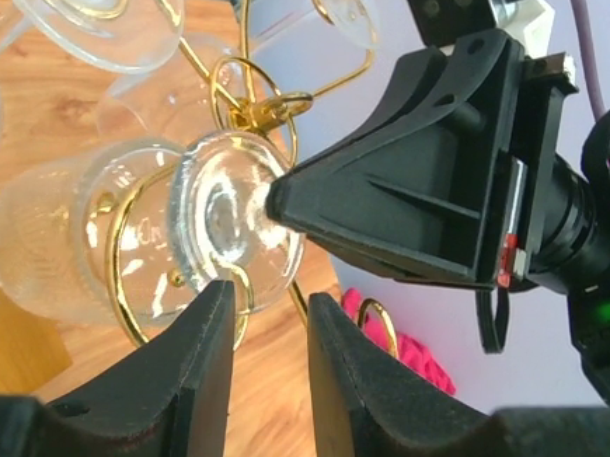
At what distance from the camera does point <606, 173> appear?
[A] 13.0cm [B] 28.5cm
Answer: [B] 28.5cm
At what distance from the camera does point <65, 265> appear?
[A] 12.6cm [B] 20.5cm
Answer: [B] 20.5cm
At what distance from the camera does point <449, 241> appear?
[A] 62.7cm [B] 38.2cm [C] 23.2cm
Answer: [C] 23.2cm
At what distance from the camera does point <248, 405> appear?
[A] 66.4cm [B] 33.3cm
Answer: [A] 66.4cm
